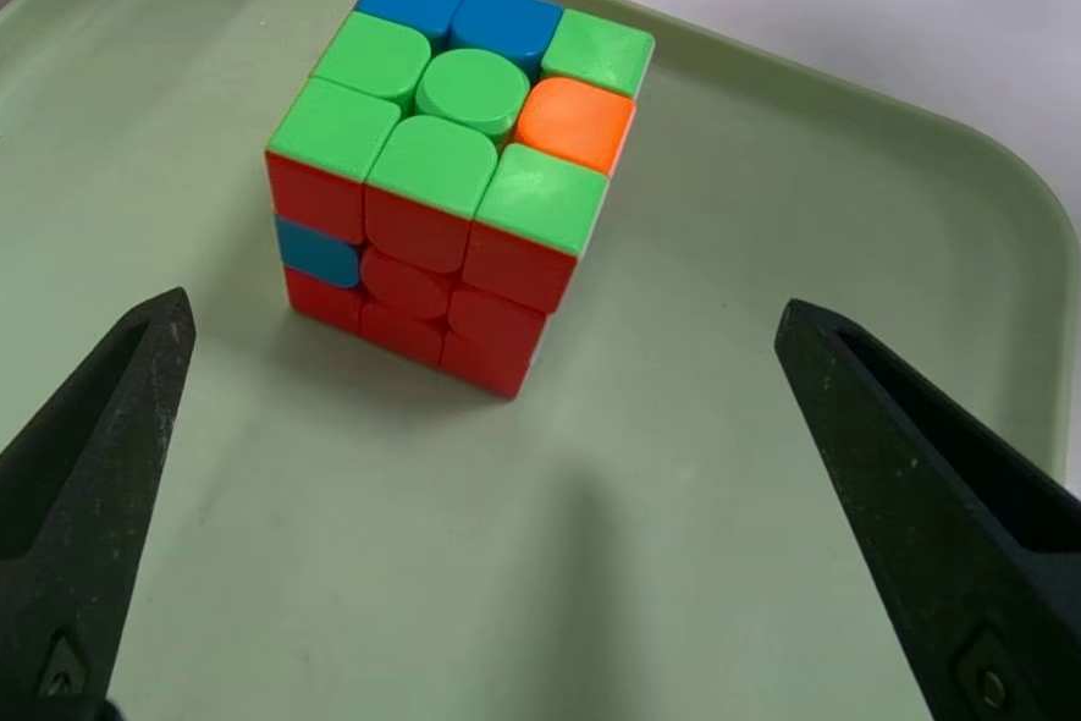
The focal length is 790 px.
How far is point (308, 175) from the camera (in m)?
0.131
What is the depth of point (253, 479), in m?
0.161
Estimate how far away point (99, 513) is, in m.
0.084
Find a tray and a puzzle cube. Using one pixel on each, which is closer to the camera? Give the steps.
Tray: at (467, 577), depth ~ 15.4 cm
Puzzle cube: at (451, 135), depth ~ 13.2 cm
Compare the depths: 13.2 < 15.4
Answer: puzzle cube
